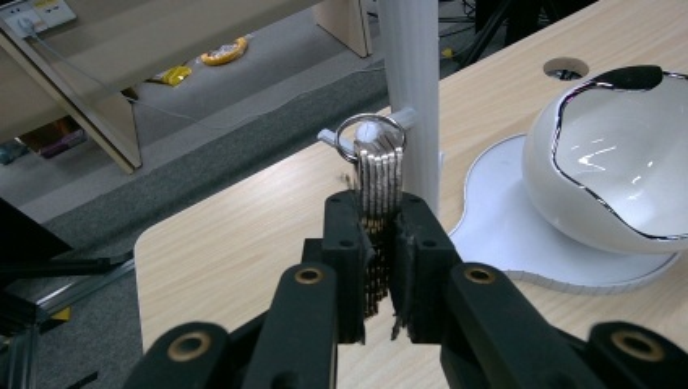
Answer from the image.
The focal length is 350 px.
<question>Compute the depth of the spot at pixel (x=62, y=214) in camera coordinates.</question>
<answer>I'd estimate 149.9 cm.</answer>
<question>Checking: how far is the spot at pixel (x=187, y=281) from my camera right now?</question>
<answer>I'd estimate 35.4 cm.</answer>
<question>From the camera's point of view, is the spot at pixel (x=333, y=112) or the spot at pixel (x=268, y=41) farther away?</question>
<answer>The spot at pixel (x=268, y=41) is further away.</answer>
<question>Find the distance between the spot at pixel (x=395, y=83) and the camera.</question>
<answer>13.6 cm.</answer>
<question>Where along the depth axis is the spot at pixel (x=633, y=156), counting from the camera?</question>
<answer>Looks like 27.1 cm.</answer>
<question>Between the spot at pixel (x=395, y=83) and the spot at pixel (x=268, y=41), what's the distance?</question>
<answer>Approximately 204.6 cm.</answer>
